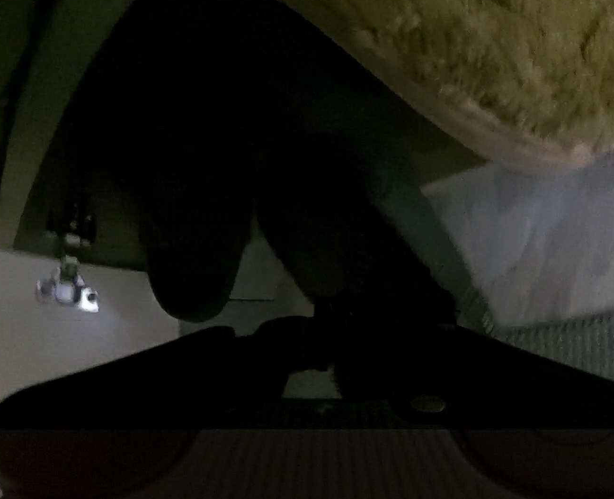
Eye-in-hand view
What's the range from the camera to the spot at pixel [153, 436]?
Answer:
5.1 centimetres.
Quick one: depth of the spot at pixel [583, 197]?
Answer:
24.1 centimetres.
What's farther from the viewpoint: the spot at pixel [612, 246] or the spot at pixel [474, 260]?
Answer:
The spot at pixel [474, 260].
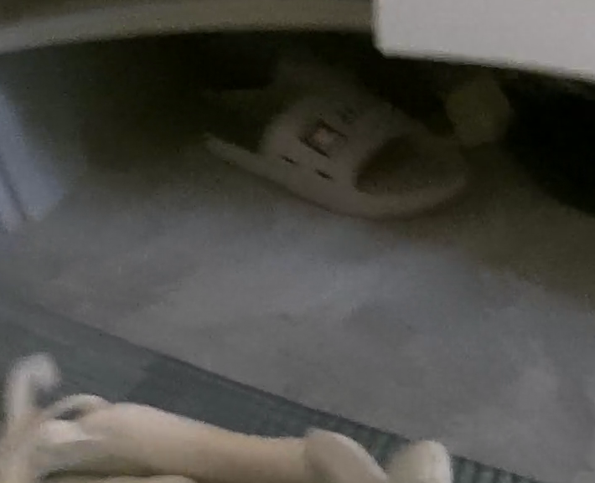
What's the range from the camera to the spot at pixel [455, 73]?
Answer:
54.4 centimetres.
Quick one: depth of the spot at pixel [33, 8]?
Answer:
47.0 centimetres.
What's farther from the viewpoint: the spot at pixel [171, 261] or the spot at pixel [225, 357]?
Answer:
The spot at pixel [171, 261].
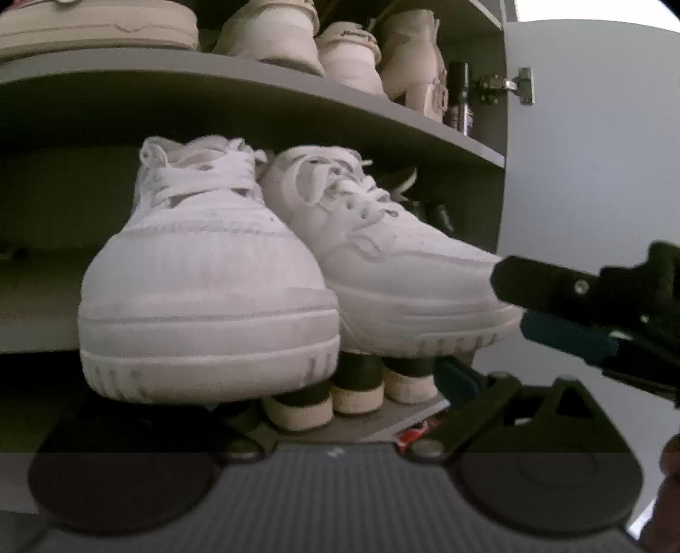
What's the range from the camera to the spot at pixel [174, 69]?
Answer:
14.8 centimetres.
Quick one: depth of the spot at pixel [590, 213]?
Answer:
28.4 centimetres.
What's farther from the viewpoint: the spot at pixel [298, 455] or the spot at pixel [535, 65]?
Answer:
The spot at pixel [535, 65].
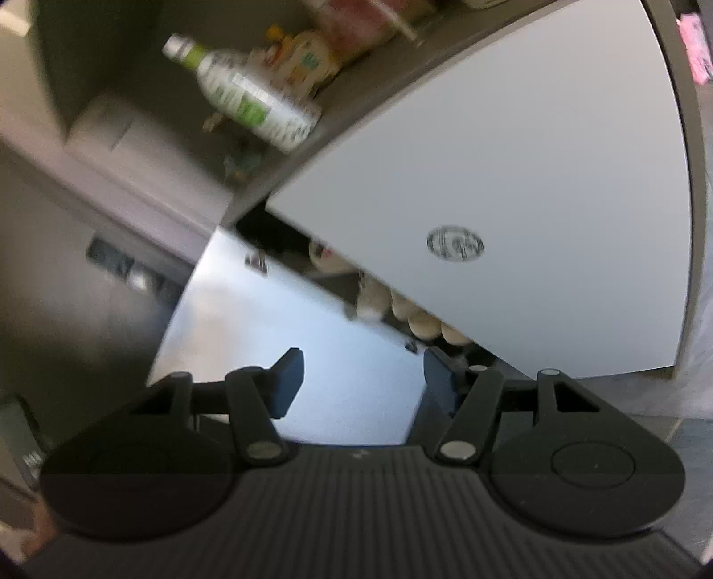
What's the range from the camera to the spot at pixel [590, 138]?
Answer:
17.6 centimetres.
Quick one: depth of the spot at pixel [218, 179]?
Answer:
61.9 centimetres.
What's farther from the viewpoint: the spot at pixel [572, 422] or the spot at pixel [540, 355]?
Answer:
The spot at pixel [540, 355].
